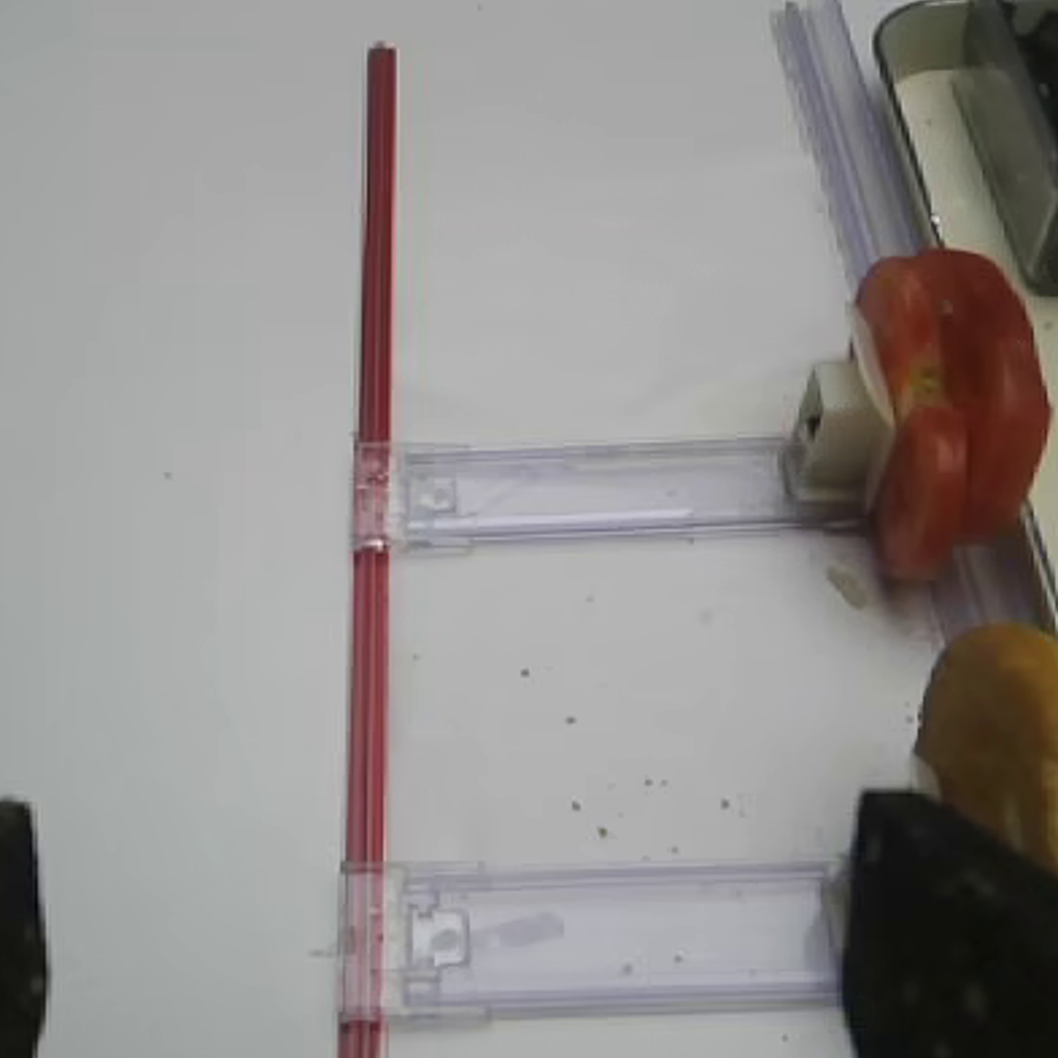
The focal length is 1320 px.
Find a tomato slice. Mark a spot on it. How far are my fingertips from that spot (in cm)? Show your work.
Where the fingertips would meet: at (448, 888), depth ~ 12.1 cm
Tomato slice: at (924, 495), depth ~ 34.2 cm
Forward = object depth - fingertip depth = 34.2 - 12.1 = 22.1 cm
Right of the fingertips ~ 12.4 cm
Down from the fingertips ~ -5.1 cm
Distance = sqrt(forward**2 + right**2 + down**2) = sqrt(22.1**2 + 12.4**2 + (-5.1)**2) = 25.8 cm
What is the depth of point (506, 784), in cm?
35.6
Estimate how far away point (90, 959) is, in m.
0.34
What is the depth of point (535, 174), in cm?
48.9
